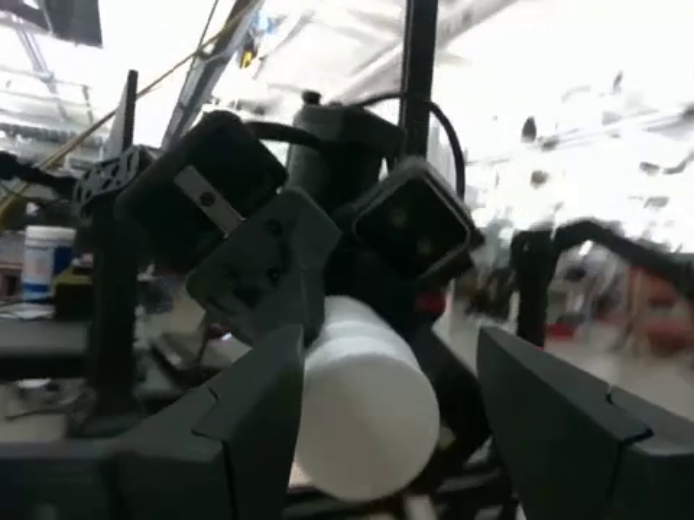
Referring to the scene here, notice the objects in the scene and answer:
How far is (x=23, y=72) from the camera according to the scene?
389.7cm

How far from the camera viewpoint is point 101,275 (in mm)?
501

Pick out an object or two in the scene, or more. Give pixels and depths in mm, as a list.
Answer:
- white bottle (366,396): 118 mm

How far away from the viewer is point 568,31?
10.515 ft

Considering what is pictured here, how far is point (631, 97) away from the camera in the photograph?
11.511ft

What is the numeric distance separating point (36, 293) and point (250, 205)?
1.196m

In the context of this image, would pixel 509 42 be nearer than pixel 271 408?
No

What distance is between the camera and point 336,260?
222 millimetres

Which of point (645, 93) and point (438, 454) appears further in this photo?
point (645, 93)

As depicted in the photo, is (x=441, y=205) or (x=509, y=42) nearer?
(x=441, y=205)

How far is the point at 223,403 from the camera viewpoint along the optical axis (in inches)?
2.68

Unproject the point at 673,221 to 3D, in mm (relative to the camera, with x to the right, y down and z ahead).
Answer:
(2380, -279, 3370)

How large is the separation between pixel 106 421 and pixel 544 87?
403.9cm

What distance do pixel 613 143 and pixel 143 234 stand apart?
4115mm

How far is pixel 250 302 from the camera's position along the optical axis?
177 mm

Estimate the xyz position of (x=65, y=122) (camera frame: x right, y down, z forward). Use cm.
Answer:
(-241.4, -118.3, 401.5)

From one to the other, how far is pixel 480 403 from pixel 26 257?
1274 millimetres

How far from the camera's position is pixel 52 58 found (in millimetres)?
3834
